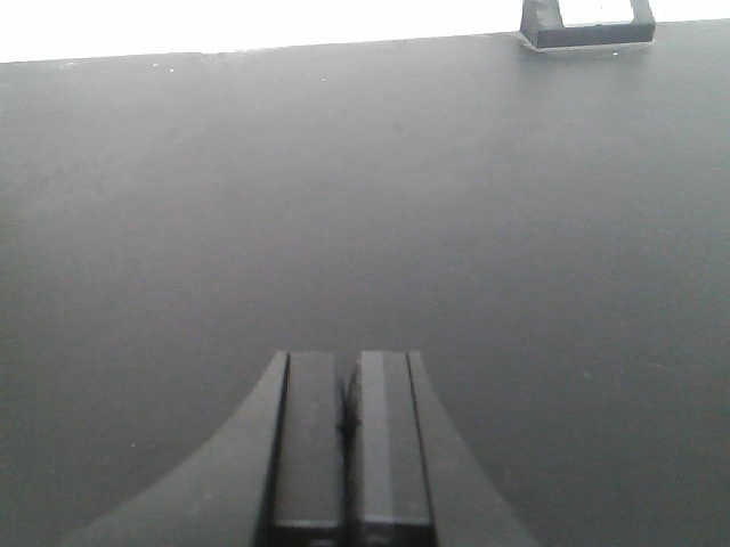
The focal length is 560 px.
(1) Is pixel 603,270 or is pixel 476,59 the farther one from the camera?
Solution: Pixel 476,59.
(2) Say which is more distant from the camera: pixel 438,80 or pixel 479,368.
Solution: Pixel 438,80.
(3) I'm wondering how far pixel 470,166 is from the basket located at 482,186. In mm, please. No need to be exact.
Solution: I don't see the basket anywhere in the frame.
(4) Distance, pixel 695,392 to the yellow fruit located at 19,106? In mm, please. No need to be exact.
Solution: There isn't a yellow fruit in this view.
